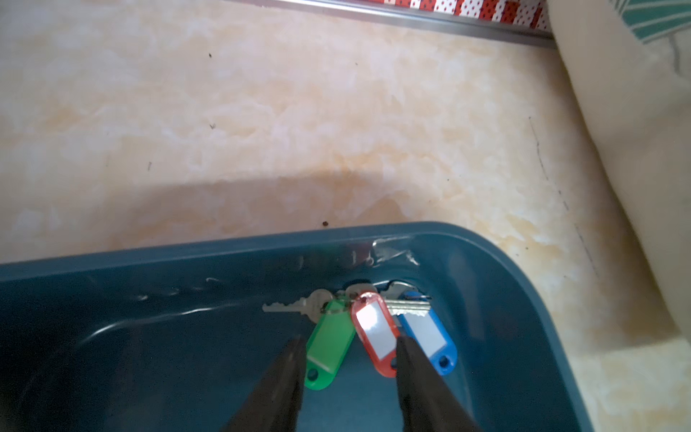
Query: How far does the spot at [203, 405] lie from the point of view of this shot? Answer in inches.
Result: Roughly 4.9 in from the viewpoint.
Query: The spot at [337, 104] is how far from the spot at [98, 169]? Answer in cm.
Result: roughly 17.1 cm
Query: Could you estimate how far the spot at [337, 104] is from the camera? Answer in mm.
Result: I'd say 206 mm.
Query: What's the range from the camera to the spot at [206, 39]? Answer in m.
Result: The depth is 0.206 m.
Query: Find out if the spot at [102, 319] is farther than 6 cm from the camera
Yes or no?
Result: Yes.
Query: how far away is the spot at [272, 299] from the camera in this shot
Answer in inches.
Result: It's roughly 5.7 in from the lens.
